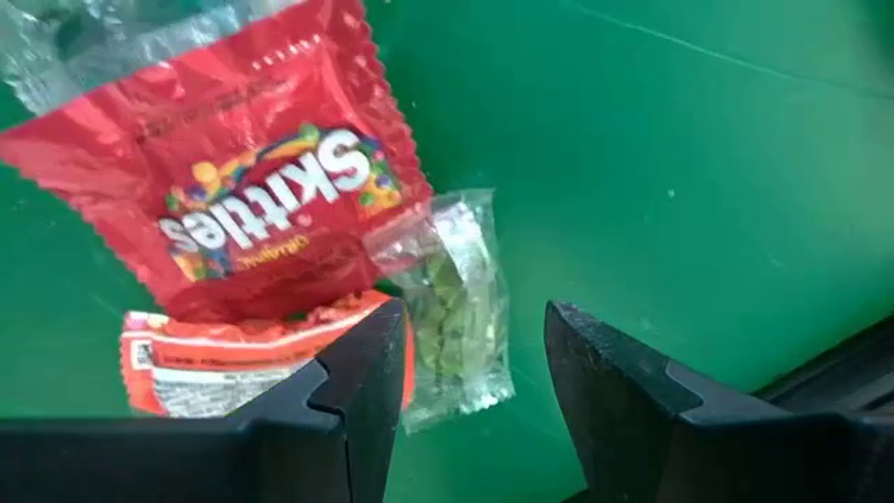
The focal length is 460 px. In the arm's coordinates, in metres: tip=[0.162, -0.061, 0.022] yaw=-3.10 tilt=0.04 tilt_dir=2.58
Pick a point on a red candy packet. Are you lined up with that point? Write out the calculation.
Red candy packet: at (231, 161)
Spot straight below the gripper: (479, 287)
Offset right in the picture ≈ -0.059 m
Offset up in the picture ≈ 0.038 m
Picture right, in the arm's axes = (cos(yaw), sin(yaw)) = (cos(-3.10), sin(-3.10)) = (-0.999, -0.042)
Picture up, in the arm's axes = (-sin(yaw), cos(yaw)) = (0.042, -0.999)
Move = offset right × picture right + offset up × picture up = -0.059 × (-0.999, -0.042) + 0.038 × (0.042, -0.999) = (0.061, -0.035) m
Target = tip + move = (0.162, -0.061) + (0.061, -0.035) = (0.223, -0.096) m
Distance to move = √(0.061² + (-0.035)²) = 0.070 m
Lined up (within 0.02 m)? 0.070 ≥ 0.02, so no
